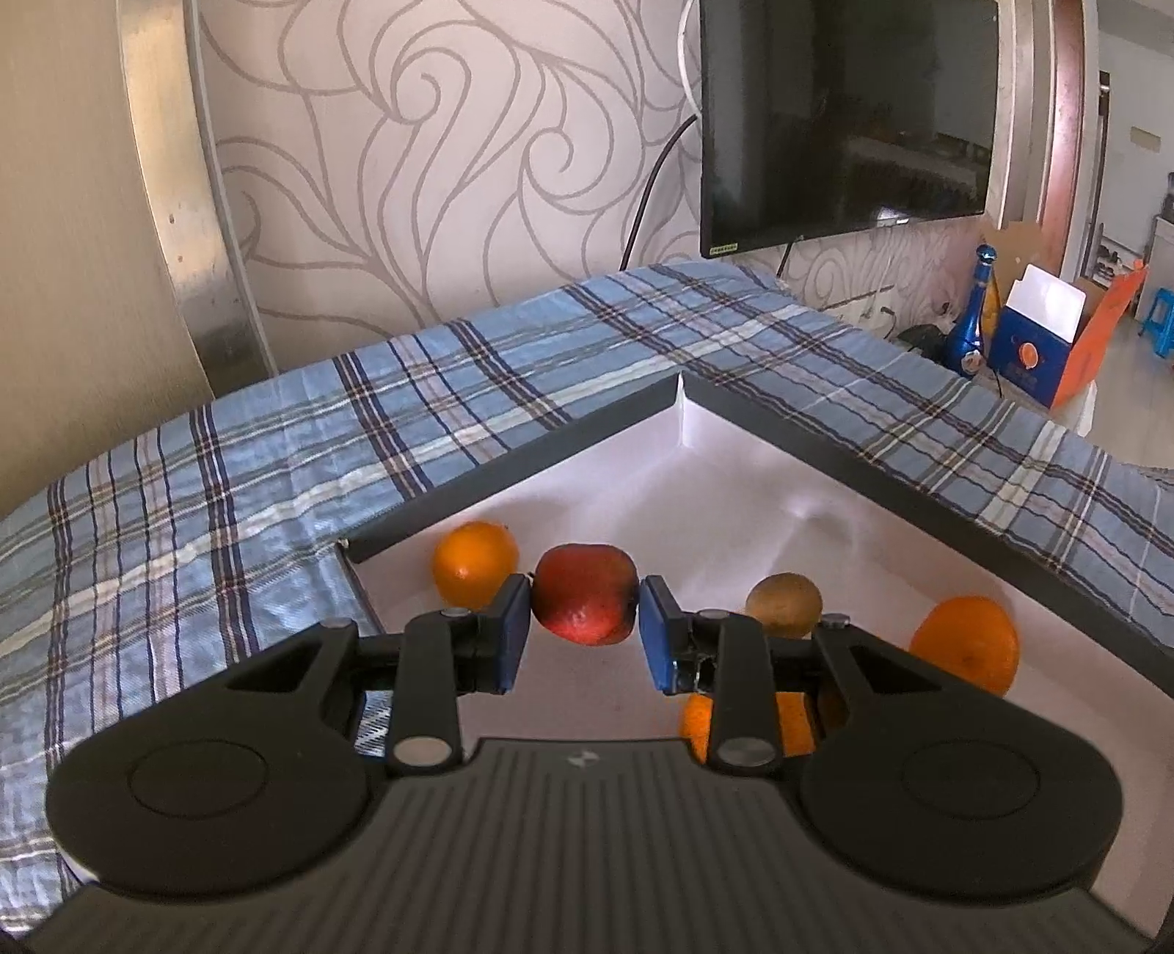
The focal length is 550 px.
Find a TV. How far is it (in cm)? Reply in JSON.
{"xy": [845, 114], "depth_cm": 56.7}
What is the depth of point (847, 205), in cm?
66.5
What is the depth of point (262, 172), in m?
0.364
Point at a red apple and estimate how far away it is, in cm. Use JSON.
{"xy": [585, 594], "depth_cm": 14.3}
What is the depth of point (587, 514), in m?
0.237
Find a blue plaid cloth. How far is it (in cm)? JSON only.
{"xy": [173, 558], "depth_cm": 23.3}
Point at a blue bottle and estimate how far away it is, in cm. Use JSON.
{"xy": [963, 343], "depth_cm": 99.5}
